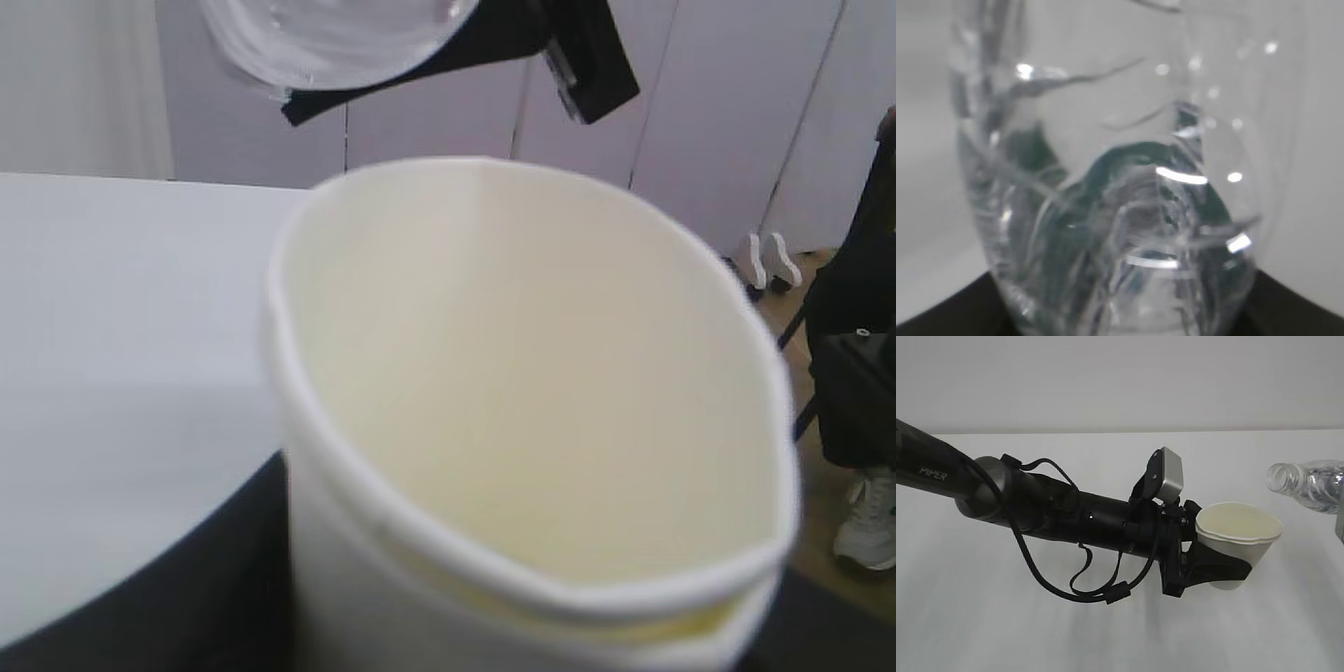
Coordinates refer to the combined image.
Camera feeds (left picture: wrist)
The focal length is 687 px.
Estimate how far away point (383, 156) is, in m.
1.559
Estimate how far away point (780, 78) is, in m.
1.684
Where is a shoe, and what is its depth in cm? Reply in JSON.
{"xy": [869, 518], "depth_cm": 116.5}
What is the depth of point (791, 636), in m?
0.065
